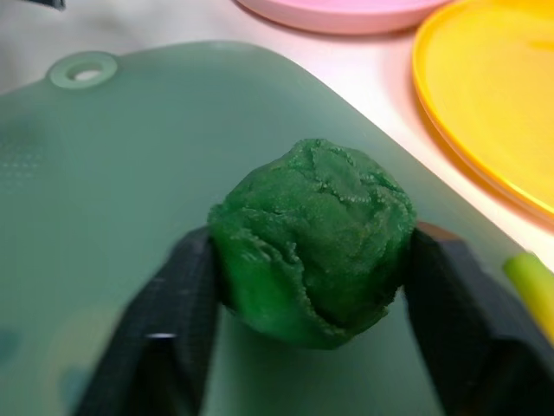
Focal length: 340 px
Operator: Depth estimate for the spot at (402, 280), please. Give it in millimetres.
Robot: about 89 mm
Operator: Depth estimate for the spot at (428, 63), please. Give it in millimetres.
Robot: about 206 mm
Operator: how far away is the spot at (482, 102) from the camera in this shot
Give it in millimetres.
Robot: about 191 mm
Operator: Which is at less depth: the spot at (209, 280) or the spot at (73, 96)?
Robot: the spot at (209, 280)
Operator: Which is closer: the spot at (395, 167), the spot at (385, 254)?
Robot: the spot at (385, 254)
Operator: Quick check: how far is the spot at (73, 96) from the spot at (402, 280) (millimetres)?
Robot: about 186 mm
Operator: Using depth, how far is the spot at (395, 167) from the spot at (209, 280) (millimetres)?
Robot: about 117 mm
